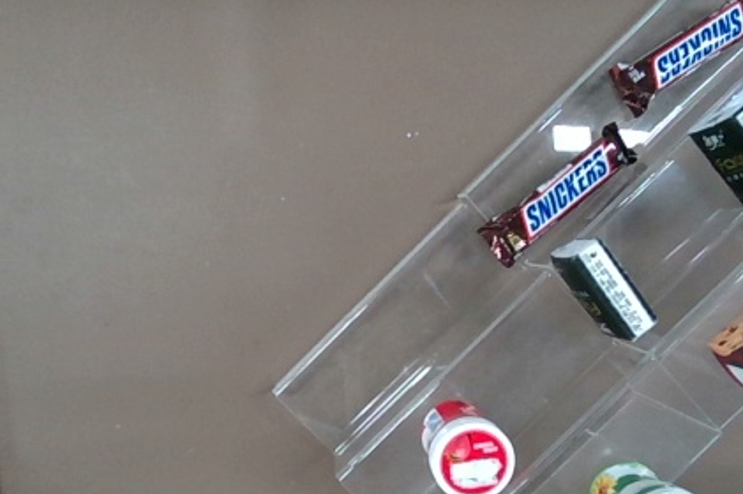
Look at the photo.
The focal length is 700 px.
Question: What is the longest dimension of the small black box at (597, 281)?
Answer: 7.6 cm.

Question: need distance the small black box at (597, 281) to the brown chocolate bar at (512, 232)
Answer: 8.6 cm.

